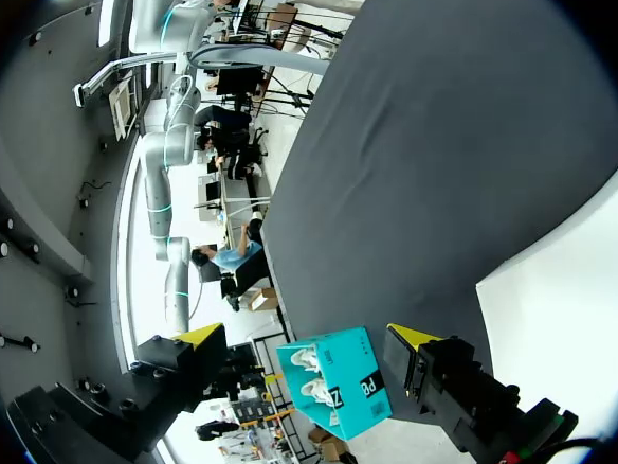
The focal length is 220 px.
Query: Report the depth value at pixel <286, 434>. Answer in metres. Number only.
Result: 1.983
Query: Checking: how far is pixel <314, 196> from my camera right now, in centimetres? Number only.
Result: 71.8
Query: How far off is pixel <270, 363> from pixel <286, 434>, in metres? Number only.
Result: 1.151
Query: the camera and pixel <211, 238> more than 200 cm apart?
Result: yes
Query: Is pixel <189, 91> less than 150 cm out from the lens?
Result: yes
